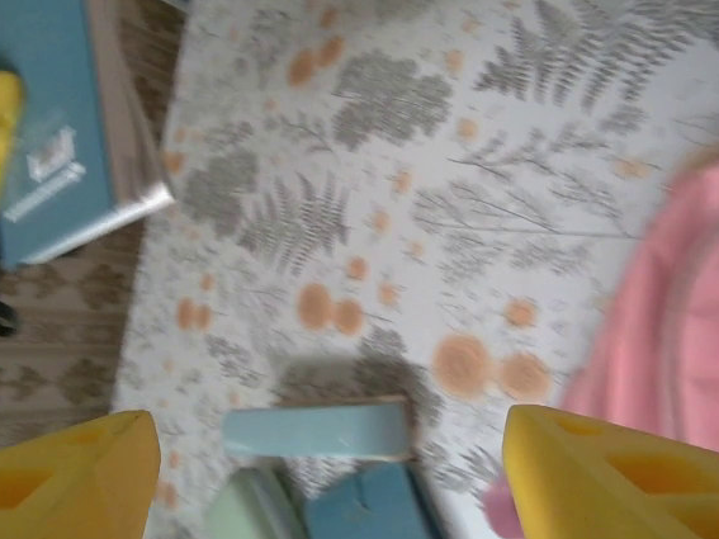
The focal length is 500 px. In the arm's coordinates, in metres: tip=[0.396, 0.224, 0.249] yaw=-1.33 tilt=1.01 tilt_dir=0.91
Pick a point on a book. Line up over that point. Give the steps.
Book: at (85, 174)
Where the gripper would land: (607, 403)
Error right in the image: about -0.097 m
Error up in the image: about 0.079 m
Image right, in the arm's axes = (cos(yaw), sin(yaw)) = (cos(-1.33), sin(-1.33)) = (0.238, -0.971)
Image up, in the arm's axes = (-sin(yaw), cos(yaw)) = (0.971, 0.238)
Move = error right * image right + error up * image up = -0.097 * (0.238, -0.971) + 0.079 * (0.971, 0.238) = (0.054, 0.113) m
Target = tip + move = (0.396, 0.224) + (0.054, 0.113) = (0.450, 0.337) m
Distance to move = sqrt(0.054^2 + 0.113^2) = 0.125 m
Already lined up (within 0.02 m)? 0.125 >= 0.02, so no
